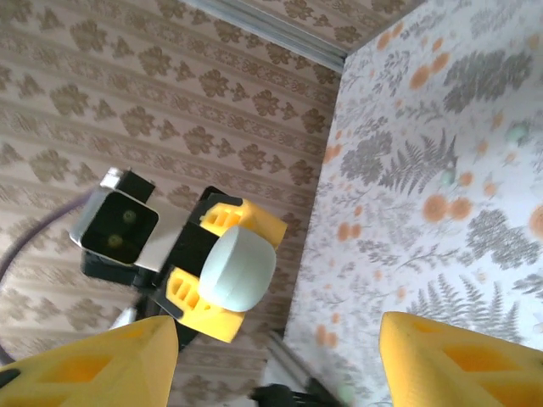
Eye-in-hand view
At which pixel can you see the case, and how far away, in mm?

(240, 267), 148 millimetres

